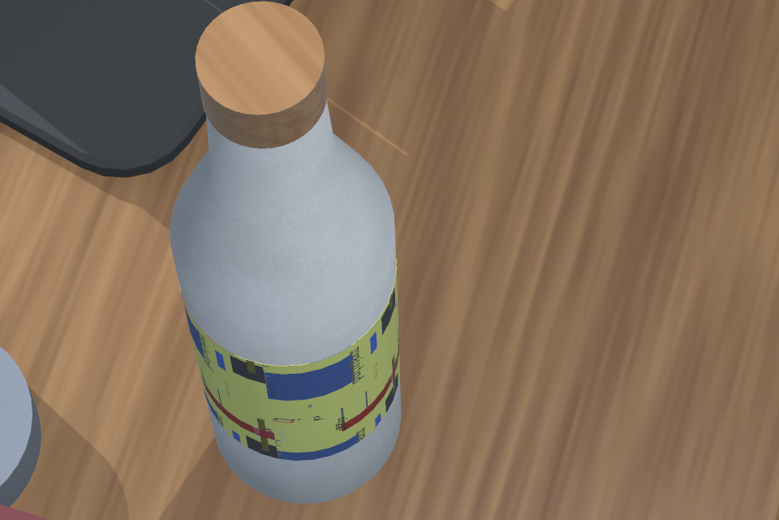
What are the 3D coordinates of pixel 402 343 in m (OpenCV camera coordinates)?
(0.004, 0.027, 0.786)

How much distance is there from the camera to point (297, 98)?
56.1 centimetres

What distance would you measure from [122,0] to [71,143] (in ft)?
0.18

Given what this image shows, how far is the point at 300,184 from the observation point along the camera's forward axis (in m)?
0.60

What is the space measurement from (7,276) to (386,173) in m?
0.13

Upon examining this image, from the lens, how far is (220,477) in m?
0.77

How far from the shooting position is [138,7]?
2.714ft

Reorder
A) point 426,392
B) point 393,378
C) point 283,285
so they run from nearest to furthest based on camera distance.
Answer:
point 283,285, point 393,378, point 426,392

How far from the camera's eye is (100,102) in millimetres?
812

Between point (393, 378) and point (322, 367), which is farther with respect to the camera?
point (393, 378)

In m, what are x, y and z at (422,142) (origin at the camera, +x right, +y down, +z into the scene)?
(0.011, -0.039, 0.815)

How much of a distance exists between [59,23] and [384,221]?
0.22 m

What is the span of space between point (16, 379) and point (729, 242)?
234 millimetres

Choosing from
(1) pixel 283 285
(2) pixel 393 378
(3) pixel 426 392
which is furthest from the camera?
(3) pixel 426 392

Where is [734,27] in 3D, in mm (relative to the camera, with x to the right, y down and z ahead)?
(117, -79, 832)

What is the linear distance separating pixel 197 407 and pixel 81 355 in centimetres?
4.2

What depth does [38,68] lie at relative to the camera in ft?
2.68

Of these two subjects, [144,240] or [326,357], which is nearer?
[326,357]

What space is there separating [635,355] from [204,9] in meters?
0.19

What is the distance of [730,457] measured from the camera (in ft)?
2.52

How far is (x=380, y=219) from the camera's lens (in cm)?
64.0

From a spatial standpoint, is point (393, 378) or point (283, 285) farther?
point (393, 378)

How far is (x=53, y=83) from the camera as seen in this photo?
816 millimetres
